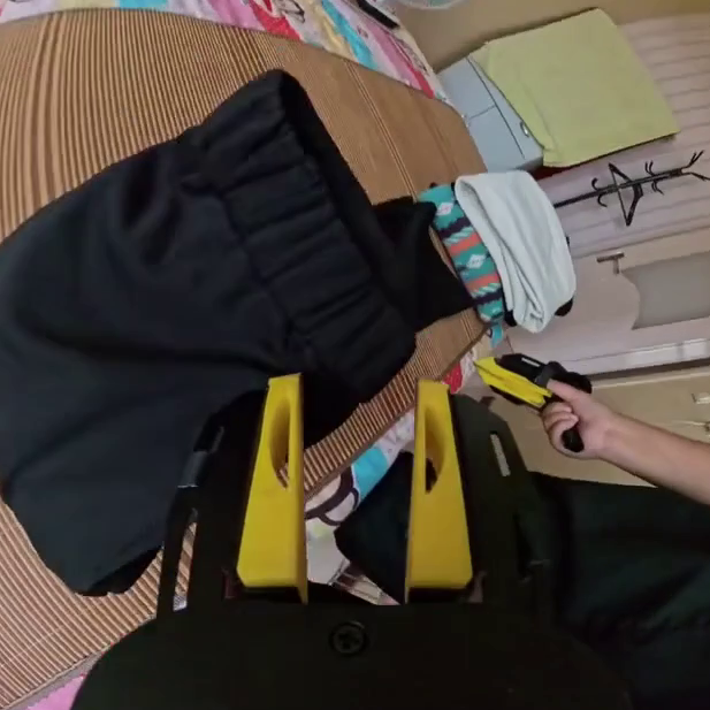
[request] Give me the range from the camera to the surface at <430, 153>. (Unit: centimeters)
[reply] 66.5 centimeters
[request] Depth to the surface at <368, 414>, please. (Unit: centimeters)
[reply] 36.8 centimeters
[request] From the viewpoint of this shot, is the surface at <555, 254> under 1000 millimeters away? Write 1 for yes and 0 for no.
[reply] 1
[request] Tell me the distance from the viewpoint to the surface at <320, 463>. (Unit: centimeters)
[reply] 31.2 centimeters
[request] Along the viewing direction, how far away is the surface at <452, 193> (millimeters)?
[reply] 548 millimeters
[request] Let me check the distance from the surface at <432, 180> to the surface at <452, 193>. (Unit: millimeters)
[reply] 113 millimeters
